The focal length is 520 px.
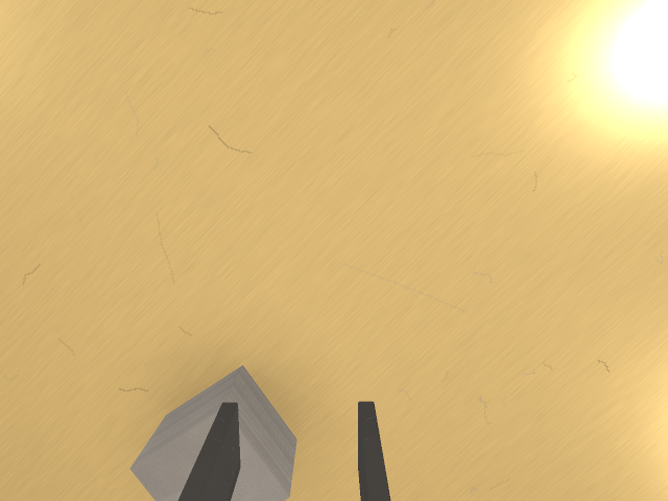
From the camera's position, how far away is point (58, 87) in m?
0.216

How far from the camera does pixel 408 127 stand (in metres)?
0.219

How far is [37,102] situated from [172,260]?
0.279 ft

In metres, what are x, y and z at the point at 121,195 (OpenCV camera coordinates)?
(-0.090, -0.023, 0.223)

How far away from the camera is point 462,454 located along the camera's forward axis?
24.2cm

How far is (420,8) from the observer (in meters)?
0.212

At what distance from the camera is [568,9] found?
0.212m

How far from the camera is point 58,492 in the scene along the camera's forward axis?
0.244 metres

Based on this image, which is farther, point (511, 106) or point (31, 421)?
point (31, 421)

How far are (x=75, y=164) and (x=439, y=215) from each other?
0.156 m

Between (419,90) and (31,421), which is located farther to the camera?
(31,421)

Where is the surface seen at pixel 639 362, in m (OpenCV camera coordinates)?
(0.137, 0.051, 0.236)

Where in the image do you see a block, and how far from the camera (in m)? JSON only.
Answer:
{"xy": [191, 429], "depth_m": 0.194}

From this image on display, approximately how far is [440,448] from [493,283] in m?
0.080

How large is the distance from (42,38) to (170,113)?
0.059 meters

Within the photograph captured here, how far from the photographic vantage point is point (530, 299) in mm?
231

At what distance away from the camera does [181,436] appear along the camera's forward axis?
0.636ft
